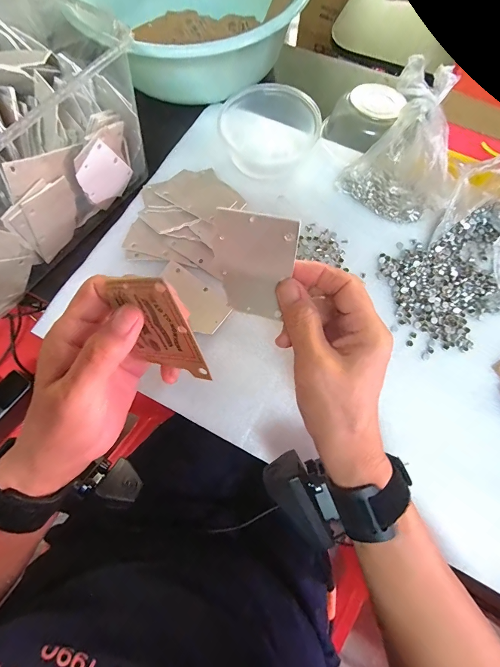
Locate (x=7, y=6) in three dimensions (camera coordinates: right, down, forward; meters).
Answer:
(-0.297, -0.399, 0.394)

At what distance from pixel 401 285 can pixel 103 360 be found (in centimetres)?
29.4

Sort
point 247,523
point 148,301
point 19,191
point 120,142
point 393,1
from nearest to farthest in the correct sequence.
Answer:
point 148,301, point 19,191, point 120,142, point 247,523, point 393,1

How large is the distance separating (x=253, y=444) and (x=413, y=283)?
0.228 meters

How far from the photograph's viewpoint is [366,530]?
0.201 meters

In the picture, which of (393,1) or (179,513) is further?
(393,1)

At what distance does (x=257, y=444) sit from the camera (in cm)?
29.4

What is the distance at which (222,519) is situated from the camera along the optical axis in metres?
0.383

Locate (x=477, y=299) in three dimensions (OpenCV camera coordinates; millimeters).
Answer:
(232, -34, 329)

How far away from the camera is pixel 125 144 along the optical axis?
367mm

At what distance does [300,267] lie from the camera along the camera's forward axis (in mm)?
218

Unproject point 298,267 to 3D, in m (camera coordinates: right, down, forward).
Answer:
(0.033, -0.045, 0.218)

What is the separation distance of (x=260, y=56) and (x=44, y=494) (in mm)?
506

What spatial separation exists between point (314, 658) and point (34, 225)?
0.499 meters

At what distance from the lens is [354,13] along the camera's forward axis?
593 mm

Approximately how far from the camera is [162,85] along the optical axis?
380mm

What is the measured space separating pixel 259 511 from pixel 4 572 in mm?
255

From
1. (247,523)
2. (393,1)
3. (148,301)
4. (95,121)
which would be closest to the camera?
(148,301)

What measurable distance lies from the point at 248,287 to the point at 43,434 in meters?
0.157

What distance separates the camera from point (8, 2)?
15.40 inches

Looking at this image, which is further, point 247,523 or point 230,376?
point 247,523

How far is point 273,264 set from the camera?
218 millimetres
